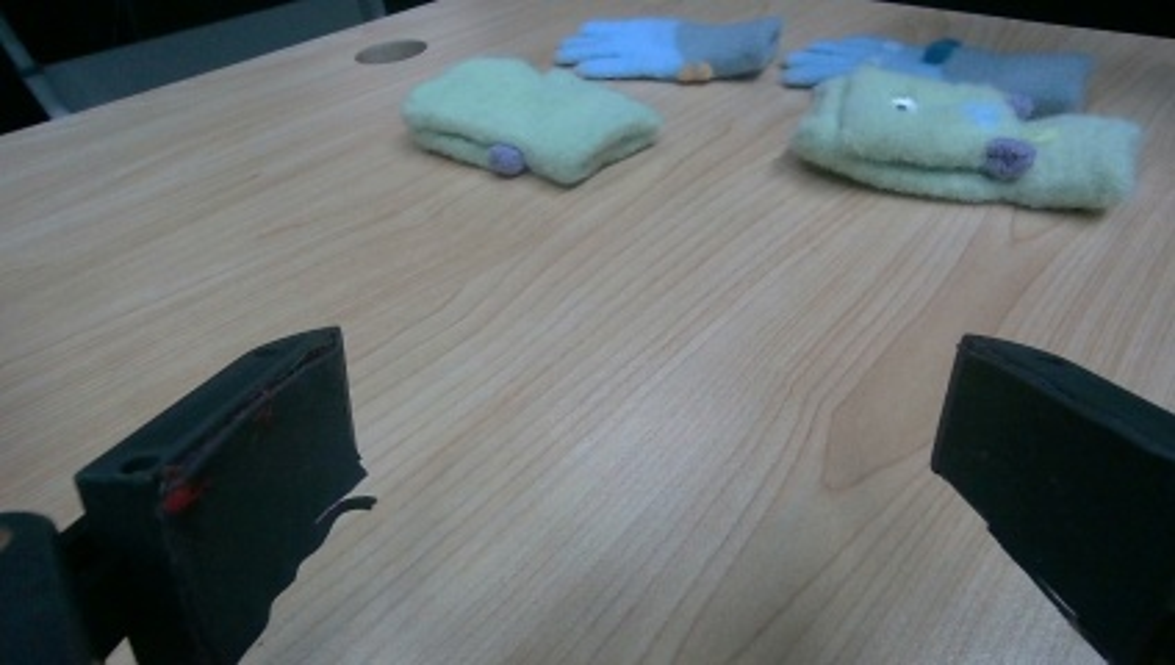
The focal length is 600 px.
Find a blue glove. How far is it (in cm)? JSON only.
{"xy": [666, 48], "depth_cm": 34.2}
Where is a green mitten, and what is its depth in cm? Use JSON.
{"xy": [511, 117], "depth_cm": 26.6}
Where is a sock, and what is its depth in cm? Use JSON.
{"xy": [1043, 76], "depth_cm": 26.2}
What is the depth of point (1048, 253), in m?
0.198
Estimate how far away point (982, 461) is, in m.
0.082
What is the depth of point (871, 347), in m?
0.173
